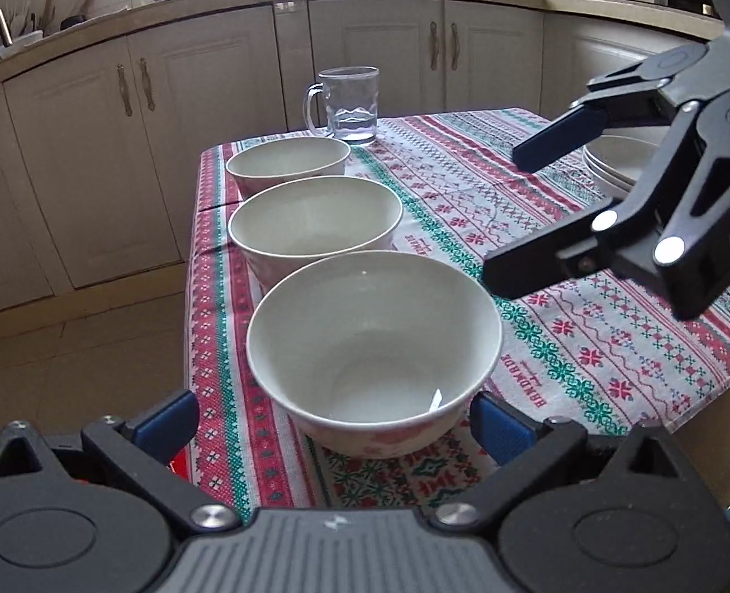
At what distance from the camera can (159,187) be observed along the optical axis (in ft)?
3.304

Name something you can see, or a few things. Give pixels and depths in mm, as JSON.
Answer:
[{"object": "worktop", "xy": [592, 322], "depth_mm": 237}]

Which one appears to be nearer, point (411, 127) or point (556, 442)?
point (556, 442)

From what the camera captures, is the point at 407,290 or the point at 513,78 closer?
the point at 407,290

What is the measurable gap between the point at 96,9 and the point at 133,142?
68.5 cm

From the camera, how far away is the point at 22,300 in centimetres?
101.1

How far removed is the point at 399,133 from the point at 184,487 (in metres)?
0.564

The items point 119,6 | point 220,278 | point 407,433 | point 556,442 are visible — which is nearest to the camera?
point 556,442

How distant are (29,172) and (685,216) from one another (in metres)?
1.280

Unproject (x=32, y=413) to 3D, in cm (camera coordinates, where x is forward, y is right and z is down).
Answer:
(82.4, -88.7, 32.0)

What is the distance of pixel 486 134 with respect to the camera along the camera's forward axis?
0.551 metres

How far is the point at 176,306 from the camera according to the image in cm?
116.5

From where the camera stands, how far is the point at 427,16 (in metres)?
0.958

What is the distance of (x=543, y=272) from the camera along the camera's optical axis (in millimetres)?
126

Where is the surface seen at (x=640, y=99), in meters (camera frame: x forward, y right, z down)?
(0.144, 0.128, -0.089)

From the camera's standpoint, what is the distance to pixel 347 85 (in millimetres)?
470

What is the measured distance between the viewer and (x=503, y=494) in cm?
6.5

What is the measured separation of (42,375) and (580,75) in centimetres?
182.4
